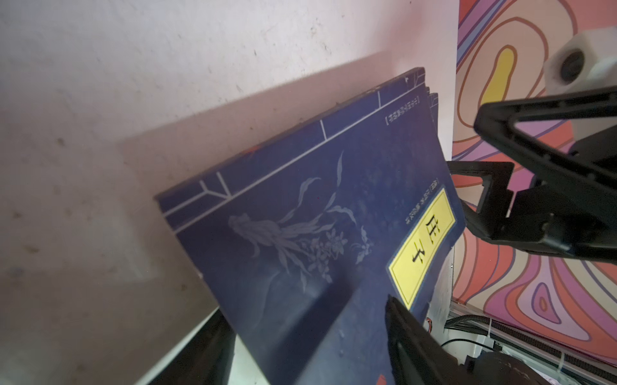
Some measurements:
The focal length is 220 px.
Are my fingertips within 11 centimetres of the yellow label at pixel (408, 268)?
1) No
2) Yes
2
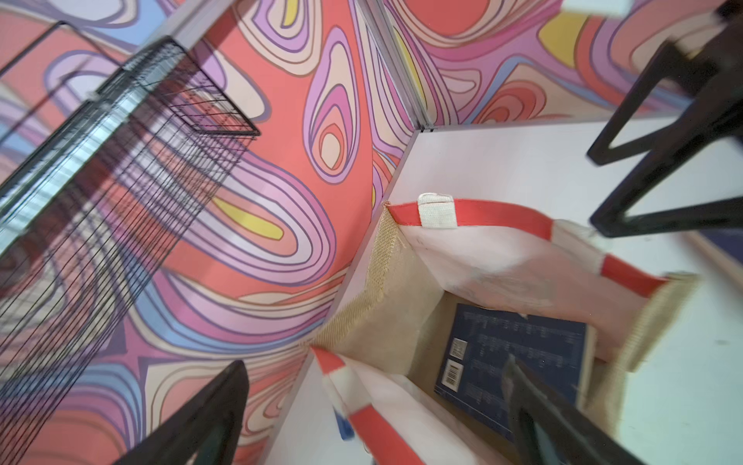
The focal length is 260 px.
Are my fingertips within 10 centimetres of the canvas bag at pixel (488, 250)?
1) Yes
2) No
2
